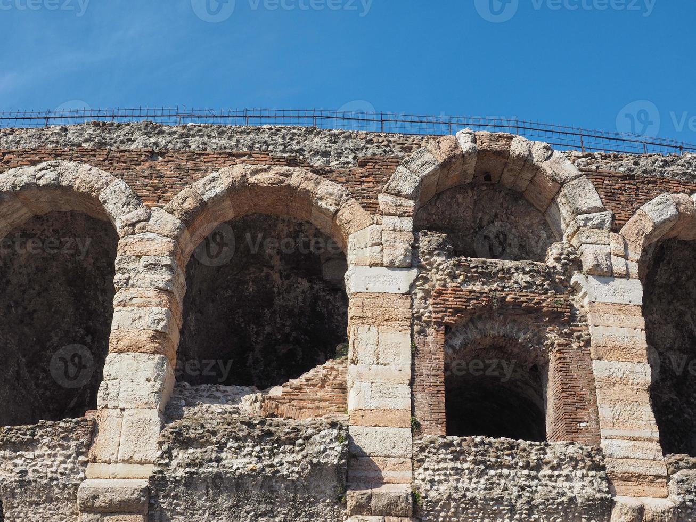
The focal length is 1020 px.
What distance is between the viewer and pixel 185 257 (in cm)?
1443

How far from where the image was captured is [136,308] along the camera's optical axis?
532 inches

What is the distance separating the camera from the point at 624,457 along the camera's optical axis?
12867 millimetres

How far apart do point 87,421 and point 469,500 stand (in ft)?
15.8

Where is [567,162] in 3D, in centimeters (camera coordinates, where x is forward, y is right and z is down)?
(1509, 324, -146)

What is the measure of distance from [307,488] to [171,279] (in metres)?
3.46

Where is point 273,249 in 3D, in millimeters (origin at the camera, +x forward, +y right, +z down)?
(16938, -1228, -199)

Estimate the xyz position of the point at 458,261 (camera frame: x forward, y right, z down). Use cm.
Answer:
(1407, 153, 1)

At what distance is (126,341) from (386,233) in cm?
384

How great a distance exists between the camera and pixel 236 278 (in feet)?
55.9

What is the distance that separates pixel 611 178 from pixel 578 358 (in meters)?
3.04

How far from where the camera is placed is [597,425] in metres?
13.2

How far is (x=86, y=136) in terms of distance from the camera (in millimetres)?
15109

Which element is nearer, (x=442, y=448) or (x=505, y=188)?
(x=442, y=448)

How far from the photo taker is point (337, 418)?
12.9 metres

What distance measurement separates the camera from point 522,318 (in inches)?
548

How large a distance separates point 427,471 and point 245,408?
2595mm

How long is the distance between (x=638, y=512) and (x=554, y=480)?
106 cm

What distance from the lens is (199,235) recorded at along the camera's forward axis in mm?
14727
